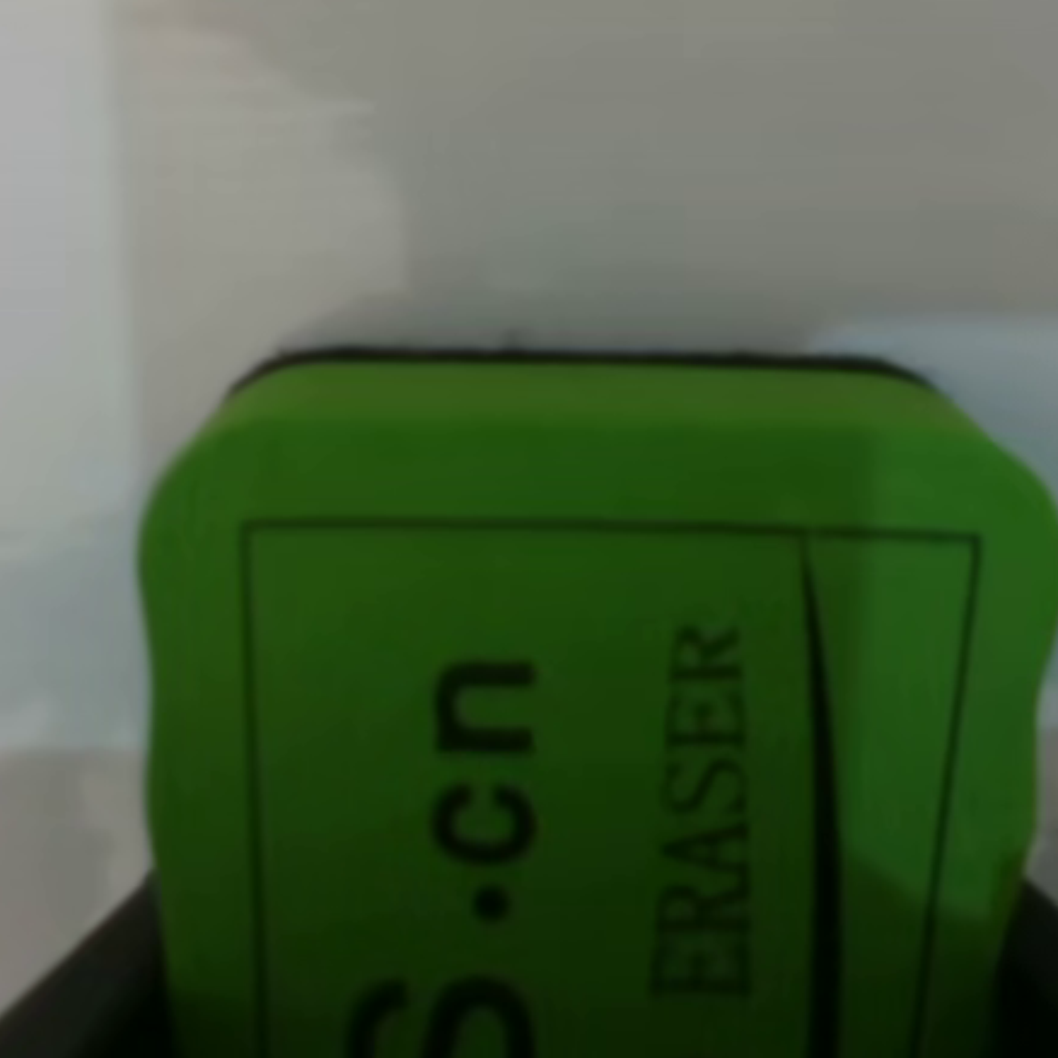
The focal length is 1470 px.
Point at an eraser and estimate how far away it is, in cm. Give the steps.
Pixel: (605, 776)
Opposite edges: (150, 741), (1035, 741)
Apparent span = 1035 - 150 = 885 px
Physical span ≈ 5.6 cm
Distance from the camera = focal length * physical span / apparent span = 1470 * 5.6 / 885 = 9.3 cm
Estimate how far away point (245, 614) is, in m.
0.09
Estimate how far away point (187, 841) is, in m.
0.10
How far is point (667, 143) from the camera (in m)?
0.11
